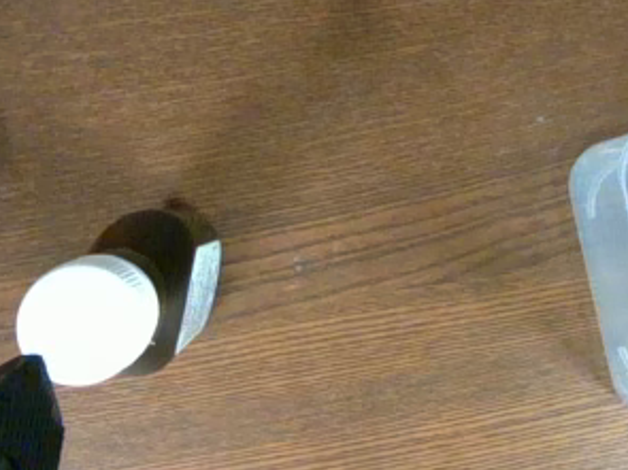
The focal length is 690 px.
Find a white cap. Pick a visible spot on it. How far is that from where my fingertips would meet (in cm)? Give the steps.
Where the fingertips would meet: at (390, 390), depth ≈ 9.5 cm
White cap: at (90, 305), depth ≈ 16.5 cm
Ahead = object depth − fingertip depth = 16.5 − 9.5 = 7.0 cm
Right of the fingertips ≈ -7.3 cm
Down from the fingertips ≈ 0.4 cm
Straight-line distance = √(ahead² + right² + down²) = √(7.0² + (-7.3)² + 0.4²) = 10.1 cm
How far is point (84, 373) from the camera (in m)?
0.164
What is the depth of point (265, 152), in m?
0.283
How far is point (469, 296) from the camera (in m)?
0.285
